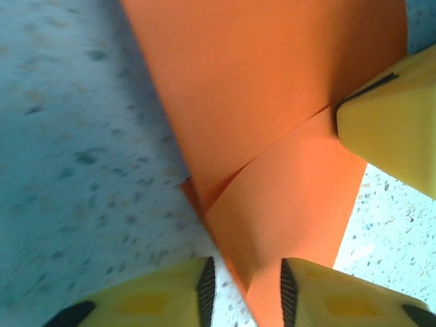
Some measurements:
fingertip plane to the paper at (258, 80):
2.4 centimetres.
